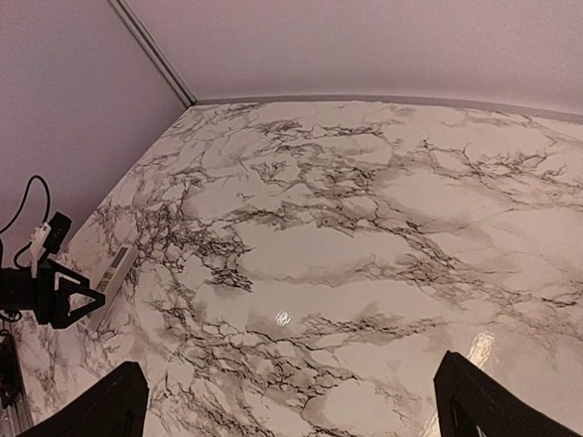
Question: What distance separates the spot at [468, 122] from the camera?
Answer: 368 millimeters or so.

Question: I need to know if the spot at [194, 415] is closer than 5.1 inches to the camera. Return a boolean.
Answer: False

